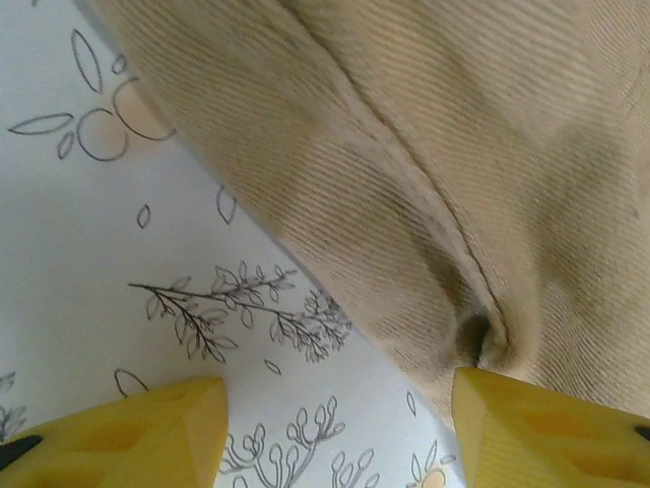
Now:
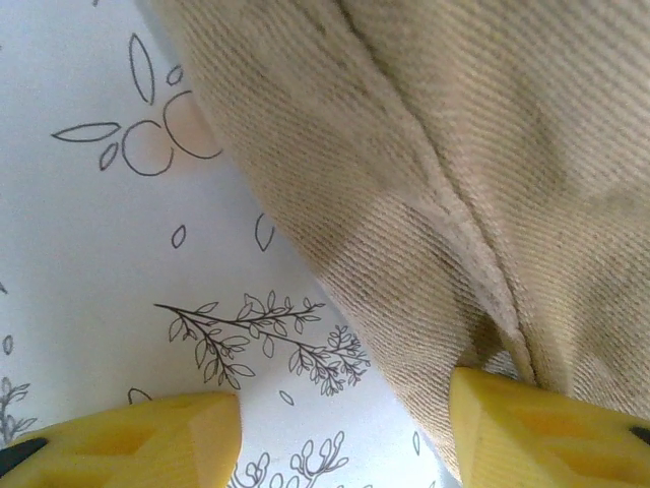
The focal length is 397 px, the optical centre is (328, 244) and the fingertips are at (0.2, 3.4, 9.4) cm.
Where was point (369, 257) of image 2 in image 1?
[323, 205]
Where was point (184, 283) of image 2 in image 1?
[155, 261]
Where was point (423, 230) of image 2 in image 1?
[367, 172]
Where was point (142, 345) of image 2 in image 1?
[123, 324]
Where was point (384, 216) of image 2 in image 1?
[329, 162]
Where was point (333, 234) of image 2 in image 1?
[286, 188]
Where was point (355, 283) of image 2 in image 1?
[315, 233]
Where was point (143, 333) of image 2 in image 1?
[122, 314]
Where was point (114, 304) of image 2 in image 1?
[91, 286]
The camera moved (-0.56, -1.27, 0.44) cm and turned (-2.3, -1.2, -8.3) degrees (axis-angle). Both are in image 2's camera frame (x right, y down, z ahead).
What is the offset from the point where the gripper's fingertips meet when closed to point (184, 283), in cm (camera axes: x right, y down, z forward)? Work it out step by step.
In image 1: (155, 261)
Lens distortion: small
With the camera's turn undone = (155, 261) rotated by (2.3, 1.2, 8.3) degrees = (165, 221)
Parallax in y = 221 - 283 = -62 px
Pixels from centre = 221 - 244 = -23 px
Depth = (focal length * move down - pixels from centre * move ahead) / parallax = (397 * (-1.27) - (-23) * 0.44) / (-62) = (-504.19 - (-10.12)) / (-62) = -494.07 / (-62) = 8.0 cm
Right of the camera = (x - centre x) * depth / focal length = (184 - 328) * 8.0 / 397 = -2.9 cm
Down from the camera = (y - centre y) * depth / focal length = (283 - 244) * 8.0 / 397 = 0.8 cm
From the fingertips = (right, down, depth) - fingertips = (-2.9, 0.8, 8.0) - (0.2, 3.4, 9.4) = (-3.1, -2.6, -1.4) cm
Is that point where the fingertips would close? no
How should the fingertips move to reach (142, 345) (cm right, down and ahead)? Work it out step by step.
In image 1: (123, 324)
Lens distortion: small
With the camera's turn undone = (123, 324) rotated by (2.3, 1.2, 8.3) degrees = (126, 278)
Parallax in y = 278 - 345 = -67 px
Pixels from centre = 278 - 244 = 34 px
Depth = (focal length * move down - pixels from centre * move ahead) / parallax = (397 * (-1.27) - 34 * 0.44) / (-67) = (-504.19 - 14.96) / (-67) = -519.15 / (-67) = 7.7 cm
Right of the camera = (x - centre x) * depth / focal length = (142 - 328) * 7.7 / 397 = -3.6 cm
Down from the camera = (y - centre y) * depth / focal length = (345 - 244) * 7.7 / 397 = 2.0 cm
From the fingertips = (right, down, depth) - fingertips = (-3.6, 2.0, 7.7) - (0.2, 3.4, 9.4) = (-3.8, -1.4, -1.7) cm
Is that point where the fingertips would close? no
